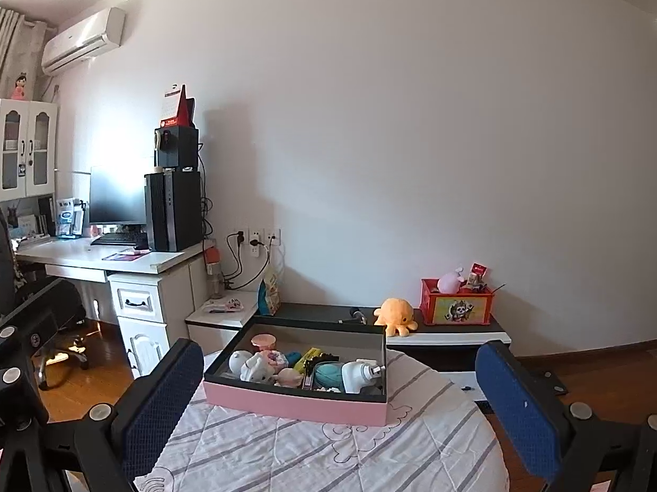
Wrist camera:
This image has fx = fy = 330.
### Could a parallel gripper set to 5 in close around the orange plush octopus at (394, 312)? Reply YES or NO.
NO

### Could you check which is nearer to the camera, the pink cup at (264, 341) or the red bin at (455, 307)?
The pink cup

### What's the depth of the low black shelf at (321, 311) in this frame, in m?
Approx. 1.625 m

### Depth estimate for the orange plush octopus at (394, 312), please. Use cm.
Approx. 139.1 cm

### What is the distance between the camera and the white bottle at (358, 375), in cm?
Approx. 47.3 cm

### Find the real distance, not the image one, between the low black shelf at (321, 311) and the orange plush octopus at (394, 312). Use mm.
Approx. 405 mm

